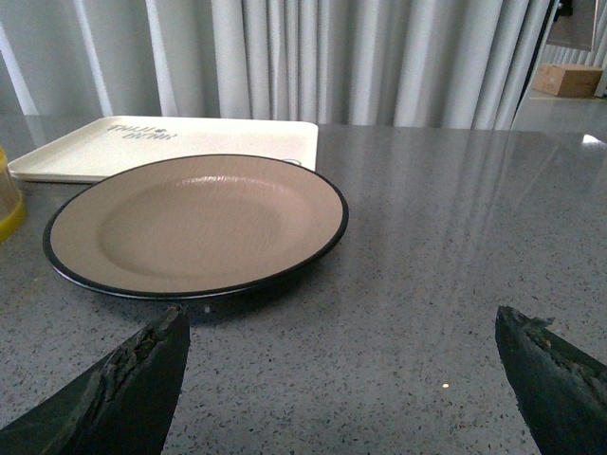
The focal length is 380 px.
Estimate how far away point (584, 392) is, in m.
0.071
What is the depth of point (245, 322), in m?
0.261
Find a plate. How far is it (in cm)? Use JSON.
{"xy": [194, 223], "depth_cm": 33.9}
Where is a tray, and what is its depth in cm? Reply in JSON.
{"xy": [191, 137], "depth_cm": 63.7}
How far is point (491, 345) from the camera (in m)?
0.248
